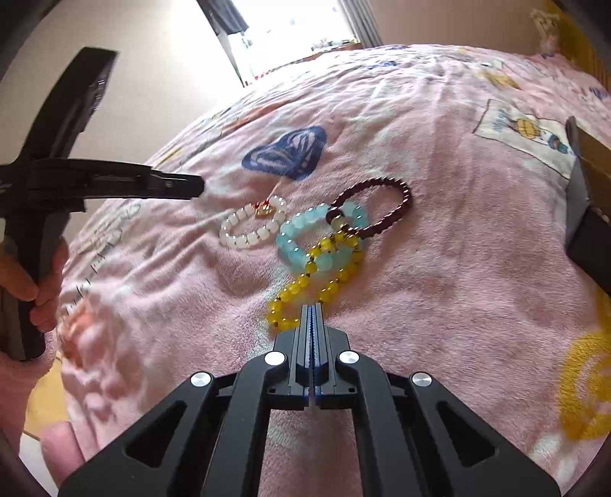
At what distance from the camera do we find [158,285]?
199 mm

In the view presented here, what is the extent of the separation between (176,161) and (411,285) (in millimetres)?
568

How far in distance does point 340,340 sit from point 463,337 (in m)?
0.065

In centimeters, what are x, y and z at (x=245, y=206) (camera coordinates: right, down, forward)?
(-6.4, -4.7, 23.3)

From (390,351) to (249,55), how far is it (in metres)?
3.459

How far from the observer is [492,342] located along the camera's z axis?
0.083m

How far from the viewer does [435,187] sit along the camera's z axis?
0.157 meters

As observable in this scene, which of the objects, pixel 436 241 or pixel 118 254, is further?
pixel 118 254

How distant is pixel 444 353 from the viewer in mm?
92

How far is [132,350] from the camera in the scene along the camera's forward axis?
0.151 m

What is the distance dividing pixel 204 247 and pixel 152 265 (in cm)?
8.2

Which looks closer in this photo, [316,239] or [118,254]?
[316,239]

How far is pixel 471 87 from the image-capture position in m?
0.265

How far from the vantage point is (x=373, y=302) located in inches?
4.97

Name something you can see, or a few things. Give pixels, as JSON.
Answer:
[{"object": "light blue bracelet", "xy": [316, 237]}]

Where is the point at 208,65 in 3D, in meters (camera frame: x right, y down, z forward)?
(-0.866, -1.624, 1.422)

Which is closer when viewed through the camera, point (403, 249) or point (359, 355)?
point (359, 355)

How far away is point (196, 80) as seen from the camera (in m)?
1.407
